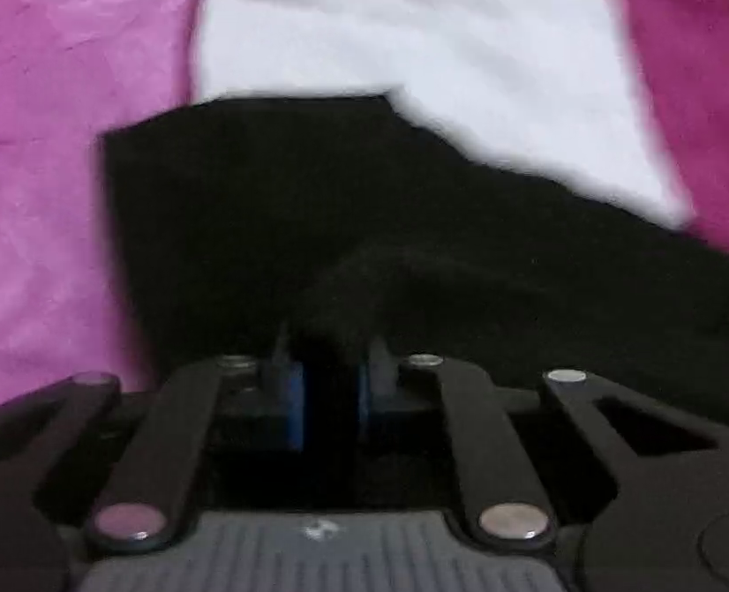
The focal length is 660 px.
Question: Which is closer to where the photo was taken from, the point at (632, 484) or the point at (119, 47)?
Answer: the point at (632, 484)

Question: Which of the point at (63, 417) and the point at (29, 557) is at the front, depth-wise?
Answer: the point at (29, 557)

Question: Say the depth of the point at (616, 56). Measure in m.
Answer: 0.426 m

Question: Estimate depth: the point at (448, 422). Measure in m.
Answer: 0.087 m

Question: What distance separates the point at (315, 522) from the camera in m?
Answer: 0.065 m

